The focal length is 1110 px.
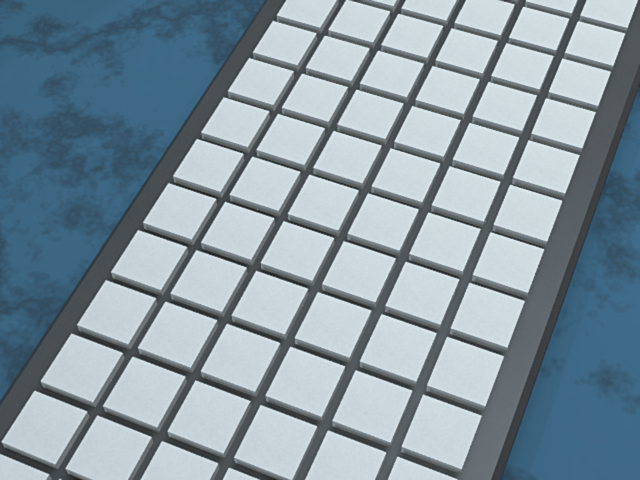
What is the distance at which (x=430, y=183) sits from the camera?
1.084ft

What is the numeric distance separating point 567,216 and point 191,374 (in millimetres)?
119

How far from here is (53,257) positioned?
0.34m

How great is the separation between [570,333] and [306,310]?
7.7 cm

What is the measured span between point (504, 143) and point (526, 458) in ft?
0.32

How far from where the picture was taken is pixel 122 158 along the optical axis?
36.1cm

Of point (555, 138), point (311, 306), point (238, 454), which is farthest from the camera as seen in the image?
point (555, 138)

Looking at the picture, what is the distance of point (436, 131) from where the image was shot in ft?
1.12

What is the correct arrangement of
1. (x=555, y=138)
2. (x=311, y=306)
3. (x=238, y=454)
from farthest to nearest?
1. (x=555, y=138)
2. (x=311, y=306)
3. (x=238, y=454)

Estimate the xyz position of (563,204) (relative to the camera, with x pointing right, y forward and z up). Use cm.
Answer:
(7.2, 32.9, 1.1)

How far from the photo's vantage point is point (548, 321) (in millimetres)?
305

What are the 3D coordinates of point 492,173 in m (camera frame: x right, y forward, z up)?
(0.052, 0.333, 0.020)

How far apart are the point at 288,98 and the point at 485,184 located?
0.07 meters

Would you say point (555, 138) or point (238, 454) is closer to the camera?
point (238, 454)

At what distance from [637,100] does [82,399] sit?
207 mm

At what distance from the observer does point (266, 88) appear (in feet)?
1.16

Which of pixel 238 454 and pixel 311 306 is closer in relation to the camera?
pixel 238 454

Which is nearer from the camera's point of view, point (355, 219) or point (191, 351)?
point (191, 351)

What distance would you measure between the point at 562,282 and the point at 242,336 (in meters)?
0.09

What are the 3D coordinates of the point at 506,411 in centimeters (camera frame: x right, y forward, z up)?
(4.9, 28.9, -4.5)

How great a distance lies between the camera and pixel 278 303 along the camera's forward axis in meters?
0.31

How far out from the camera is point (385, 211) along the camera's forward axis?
32.5cm

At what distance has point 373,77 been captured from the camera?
0.36 metres
